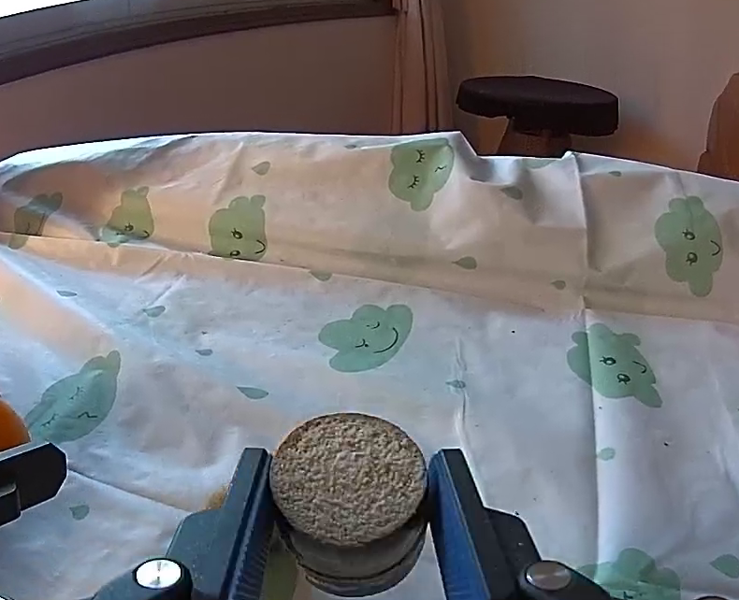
Prompt: Estimate how far from the lens the spot at pixel 165,580 is. In centimeters, please.
Response: 7.3 cm

Prompt: In this picture, how far from the camera is the spot at pixel 104,378, in centimeters?
Response: 25.7 cm

Prompt: depth from camera for the spot at pixel 685,213
In centimeters, please.
Response: 31.2 cm

